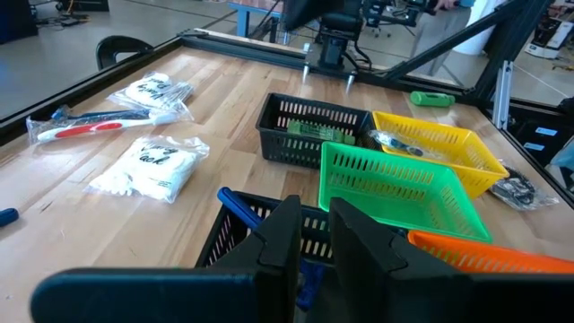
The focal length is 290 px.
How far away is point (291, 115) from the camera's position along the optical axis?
0.431m

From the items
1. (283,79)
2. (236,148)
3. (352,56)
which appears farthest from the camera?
(352,56)

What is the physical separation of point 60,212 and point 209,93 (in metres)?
0.305

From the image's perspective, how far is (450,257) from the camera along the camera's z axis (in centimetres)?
24.5

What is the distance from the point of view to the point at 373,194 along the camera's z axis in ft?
1.152

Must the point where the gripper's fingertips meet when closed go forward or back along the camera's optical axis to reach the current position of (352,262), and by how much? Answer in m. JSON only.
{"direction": "back", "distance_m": 0.032}

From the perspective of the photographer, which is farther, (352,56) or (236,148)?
(352,56)

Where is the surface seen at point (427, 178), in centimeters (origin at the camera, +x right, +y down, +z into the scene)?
(15.9, 1.6, 33.4)

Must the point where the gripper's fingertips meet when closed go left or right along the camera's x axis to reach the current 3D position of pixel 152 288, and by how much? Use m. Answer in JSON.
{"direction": "left", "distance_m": 0.027}

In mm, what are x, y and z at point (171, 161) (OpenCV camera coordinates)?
(-126, -5, 313)

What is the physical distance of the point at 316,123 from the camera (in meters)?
0.434

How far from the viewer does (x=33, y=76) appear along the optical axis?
2.025 m

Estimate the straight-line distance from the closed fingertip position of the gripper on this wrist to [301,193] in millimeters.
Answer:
232

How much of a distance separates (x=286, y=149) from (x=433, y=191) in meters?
0.178

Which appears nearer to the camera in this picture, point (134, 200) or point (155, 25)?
point (134, 200)

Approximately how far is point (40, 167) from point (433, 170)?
430 mm

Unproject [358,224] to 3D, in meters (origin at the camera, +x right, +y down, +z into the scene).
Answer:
(0.019, 0.017, 0.081)

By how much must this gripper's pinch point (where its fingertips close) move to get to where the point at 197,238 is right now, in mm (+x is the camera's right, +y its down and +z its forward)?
(-95, 49, 160)

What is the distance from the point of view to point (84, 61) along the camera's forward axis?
92.60 inches

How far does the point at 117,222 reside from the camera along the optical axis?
10.62 inches

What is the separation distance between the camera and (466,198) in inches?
11.19

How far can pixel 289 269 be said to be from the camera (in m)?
0.065

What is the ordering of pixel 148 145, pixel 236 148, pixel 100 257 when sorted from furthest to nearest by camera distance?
1. pixel 236 148
2. pixel 148 145
3. pixel 100 257

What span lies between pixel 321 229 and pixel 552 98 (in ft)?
12.563

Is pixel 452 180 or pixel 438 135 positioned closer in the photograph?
pixel 452 180

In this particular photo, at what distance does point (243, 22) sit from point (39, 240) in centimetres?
154.5

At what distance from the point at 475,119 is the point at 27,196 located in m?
0.737
